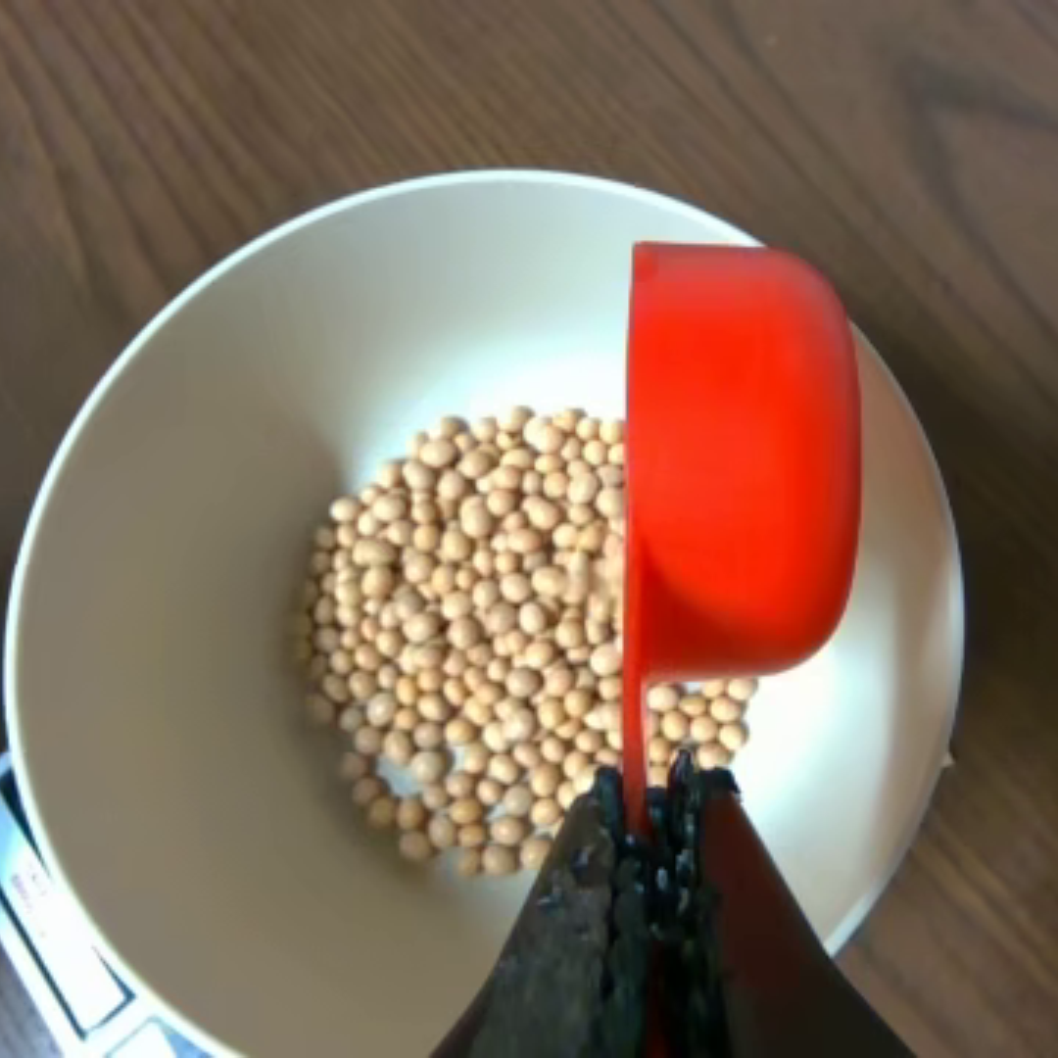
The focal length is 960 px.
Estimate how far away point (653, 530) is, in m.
0.100
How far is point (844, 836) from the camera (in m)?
0.163
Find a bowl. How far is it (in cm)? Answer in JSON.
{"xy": [421, 307], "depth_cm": 21.2}
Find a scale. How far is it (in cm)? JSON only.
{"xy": [101, 1015], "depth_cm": 23.0}
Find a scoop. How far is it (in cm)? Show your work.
Location: (742, 354)
Endpoints: (628, 534), (857, 537)
Size in pixels = √((857 − 628)² + (537 − 534)²) = 229 px
Actual size ≈ 2.6 cm
Distance = focal length × actual size / size in pixels = 960 × 2.6 / 229 = 10.9 cm
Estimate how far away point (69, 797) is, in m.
0.164
